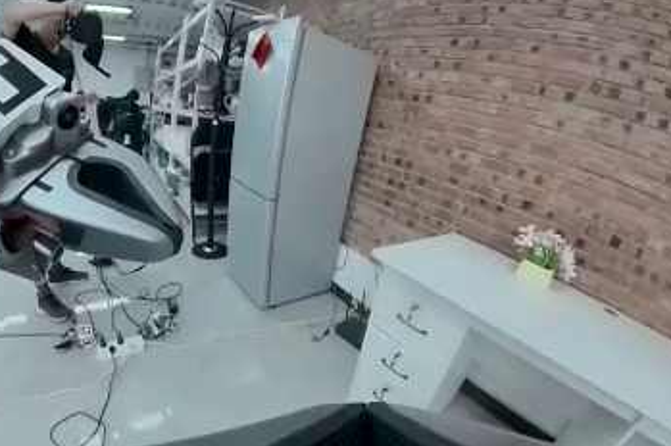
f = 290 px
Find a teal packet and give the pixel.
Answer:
This photo doesn't show any teal packet.
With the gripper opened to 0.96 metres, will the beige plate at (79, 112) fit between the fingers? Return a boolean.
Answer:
There isn't a beige plate in this view.
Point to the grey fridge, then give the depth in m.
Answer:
(297, 170), 1.44 metres
